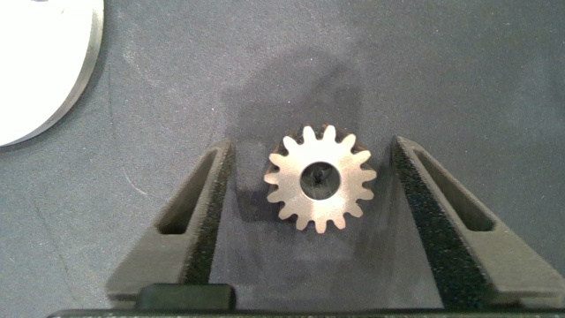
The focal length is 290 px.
Question: Estimate the camera's range to pixel (17, 115).
Answer: 5.0 in.

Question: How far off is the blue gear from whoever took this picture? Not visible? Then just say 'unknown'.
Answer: unknown

Question: Can you tell how far the gear is from the camera? Not visible? Then just say 'unknown'.
Answer: 4.8 in.

Question: Range to pixel (53, 135)?
Answer: 5.2 in.

